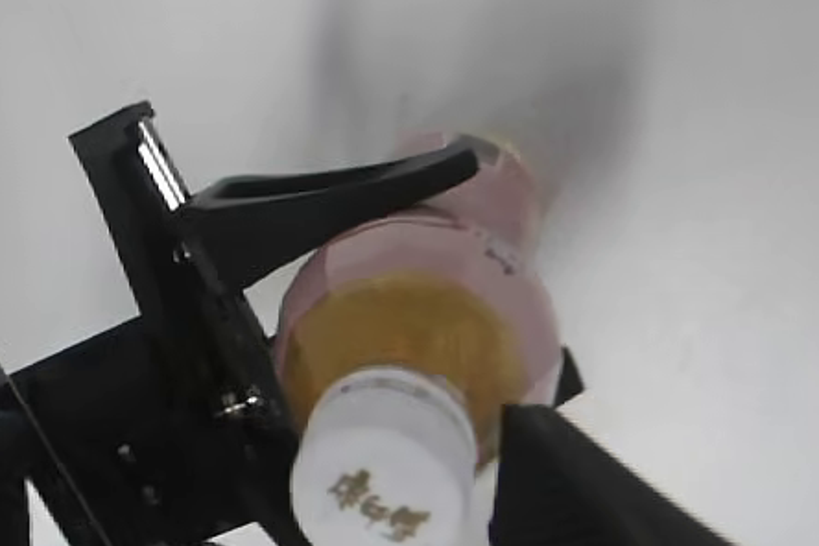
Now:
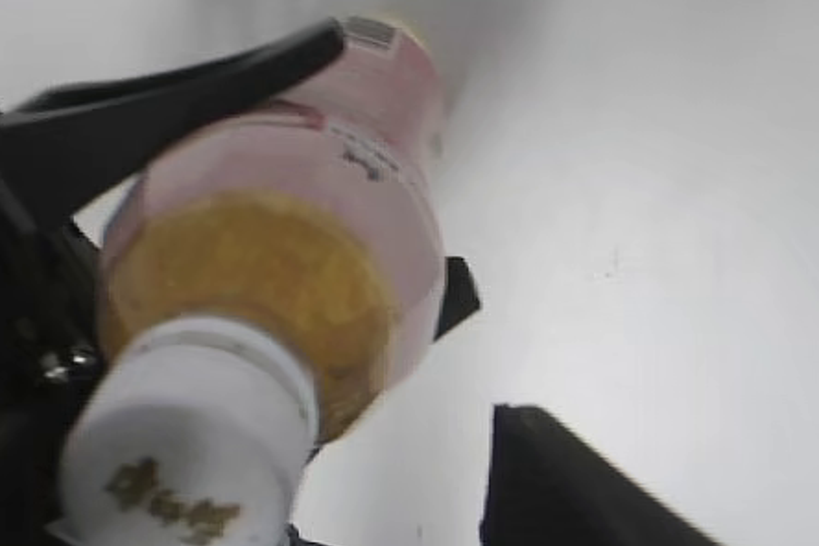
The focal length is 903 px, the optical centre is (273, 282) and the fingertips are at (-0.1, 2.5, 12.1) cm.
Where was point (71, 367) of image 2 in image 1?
[244, 406]
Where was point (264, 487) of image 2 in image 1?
[447, 500]
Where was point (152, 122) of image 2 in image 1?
[323, 214]
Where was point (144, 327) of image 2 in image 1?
[341, 373]
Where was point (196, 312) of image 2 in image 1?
[381, 364]
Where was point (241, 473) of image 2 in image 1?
[431, 487]
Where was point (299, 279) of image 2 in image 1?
[458, 345]
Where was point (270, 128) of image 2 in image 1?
[423, 225]
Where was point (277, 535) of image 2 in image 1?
[456, 537]
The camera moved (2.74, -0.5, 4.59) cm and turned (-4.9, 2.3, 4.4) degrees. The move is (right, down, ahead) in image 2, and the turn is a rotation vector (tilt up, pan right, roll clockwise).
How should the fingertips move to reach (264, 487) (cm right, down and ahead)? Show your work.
In image 1: (447, 500)
Lens distortion: small
Without the rotation = (447, 500) rotated by (4.9, -2.3, -4.4) degrees = (420, 406)
Shift in x = 420 - 264 = 156 px
Pixels from centre = 420 - 273 = 147 px
Depth = (focal length * move right - pixels from centre * move ahead) / shift = (903 * 2.74 - 147 * 4.59) / 156 = (2474.22 - 674.73) / 156 = 1799.49 / 156 = 11.5 cm
Right of the camera = (x - centre x) * depth / focal length = (264 - 273) * 11.5 / 903 = -0.1 cm
Down from the camera = (y - centre y) * depth / focal length = (487 - 282) * 11.5 / 903 = 2.6 cm
From the fingertips = (right, down, depth) - fingertips = (-0.1, 2.6, 11.5) - (-0.1, 2.5, 12.1) = (0.0, 0.1, -0.6) cm
Is that point where the fingertips would close? yes
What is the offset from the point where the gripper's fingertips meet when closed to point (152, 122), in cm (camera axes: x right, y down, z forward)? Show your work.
In image 1: (323, 214)
Lens distortion: small
Without the rotation = (323, 214) rotated by (4.9, -2.3, -4.4) degrees = (279, 134)
Shift in x = 279 - 152 = 127 px
Pixels from centre = 279 - 273 = 6 px
Depth = (focal length * move right - pixels from centre * move ahead) / shift = (903 * 2.74 - 6 * 4.59) / 127 = (2474.22 - 27.54) / 127 = 2446.68 / 127 = 19.3 cm
Right of the camera = (x - centre x) * depth / focal length = (152 - 273) * 19.3 / 903 = -2.6 cm
Down from the camera = (y - centre y) * depth / focal length = (122 - 282) * 19.3 / 903 = -3.4 cm
From the fingertips = (right, down, depth) - fingertips = (-2.6, -3.4, 19.3) - (-0.1, 2.5, 12.1) = (-2.5, -5.9, 7.2) cm
Is that point where the fingertips would close? no
